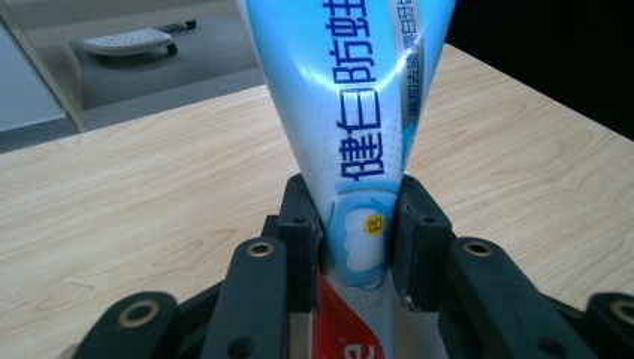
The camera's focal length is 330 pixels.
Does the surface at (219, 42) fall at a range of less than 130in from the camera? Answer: yes
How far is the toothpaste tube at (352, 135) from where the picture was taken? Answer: ~3.1in
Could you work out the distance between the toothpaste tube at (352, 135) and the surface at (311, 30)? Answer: ~1.0in
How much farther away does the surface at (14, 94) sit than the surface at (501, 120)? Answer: ~30.7in
